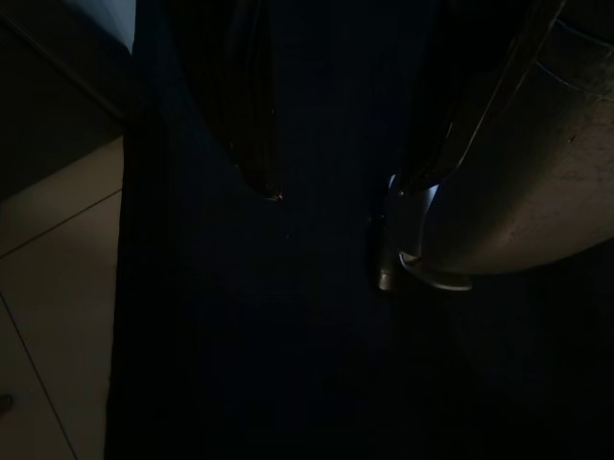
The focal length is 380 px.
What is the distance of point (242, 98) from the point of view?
7.1cm

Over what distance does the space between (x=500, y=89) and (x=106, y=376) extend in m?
0.699

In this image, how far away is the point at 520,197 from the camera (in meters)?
0.144

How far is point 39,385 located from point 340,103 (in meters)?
0.666

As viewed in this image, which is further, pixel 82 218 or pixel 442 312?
pixel 82 218

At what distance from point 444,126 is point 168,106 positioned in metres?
0.674

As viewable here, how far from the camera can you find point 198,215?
24.31 inches

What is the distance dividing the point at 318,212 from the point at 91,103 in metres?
0.405

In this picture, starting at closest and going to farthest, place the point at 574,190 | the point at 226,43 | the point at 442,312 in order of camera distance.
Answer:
the point at 226,43, the point at 574,190, the point at 442,312

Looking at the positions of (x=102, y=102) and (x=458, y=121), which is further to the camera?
(x=102, y=102)

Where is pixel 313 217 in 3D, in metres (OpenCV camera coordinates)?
(0.010, -0.028, 0.601)

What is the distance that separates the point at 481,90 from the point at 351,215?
0.531 meters

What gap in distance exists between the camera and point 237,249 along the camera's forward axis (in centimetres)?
59.7

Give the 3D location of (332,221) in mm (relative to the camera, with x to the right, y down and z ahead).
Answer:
(40, -20, 595)

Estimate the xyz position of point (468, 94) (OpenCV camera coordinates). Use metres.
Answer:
(0.029, -0.025, 0.068)

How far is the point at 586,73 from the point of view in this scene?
0.109m

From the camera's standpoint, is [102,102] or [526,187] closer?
[526,187]

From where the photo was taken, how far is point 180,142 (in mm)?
645

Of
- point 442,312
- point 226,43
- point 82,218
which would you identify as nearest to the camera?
point 226,43

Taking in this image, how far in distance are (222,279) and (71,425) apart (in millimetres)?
331

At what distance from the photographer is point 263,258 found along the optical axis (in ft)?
1.936

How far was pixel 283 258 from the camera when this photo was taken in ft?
1.926

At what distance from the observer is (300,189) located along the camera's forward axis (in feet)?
2.021
